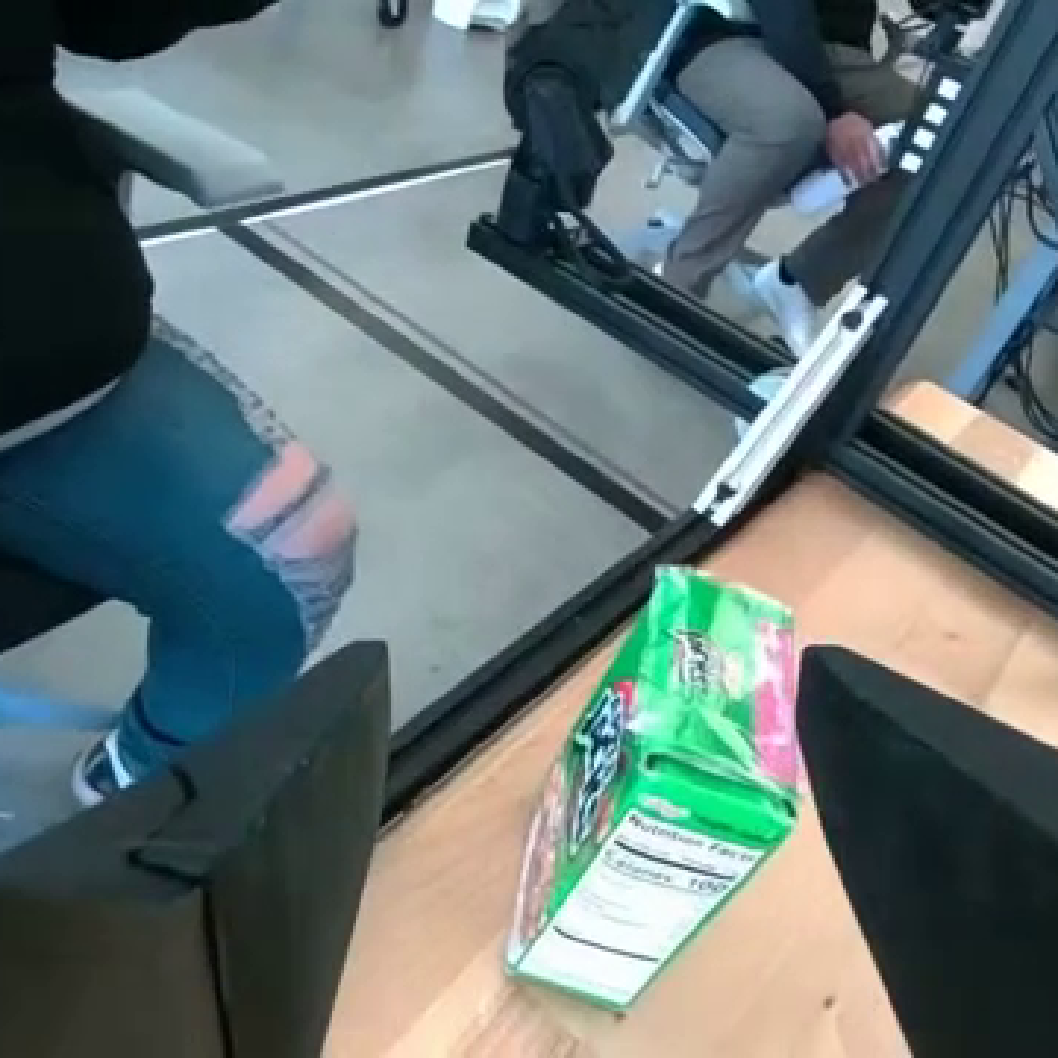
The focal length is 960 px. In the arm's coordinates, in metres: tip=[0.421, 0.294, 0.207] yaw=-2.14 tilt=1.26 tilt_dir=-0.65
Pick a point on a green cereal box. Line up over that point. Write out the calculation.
Green cereal box: pixel (668, 803)
Spot straight below the gripper: below the picture
Error right in the picture ≈ 0.051 m
Error up in the picture ≈ 0.063 m
Picture right, in the arm's axes = (cos(yaw), sin(yaw)) = (cos(-2.14), sin(-2.14)) = (-0.539, -0.842)
Picture up, in the arm's axes = (-sin(yaw), cos(yaw)) = (0.842, -0.539)
Move = error right · picture right + error up · picture up = 0.051 · (-0.539, -0.842) + 0.063 · (0.842, -0.539) = (0.026, -0.077) m
New position = tip + move = (0.421, 0.294) + (0.026, -0.077) = (0.447, 0.217) m
Length of the move = √(0.026² + (-0.077)²) = 0.081 m
Lined up before moving (within 0.02 m)? 0.081 ≥ 0.02, so no
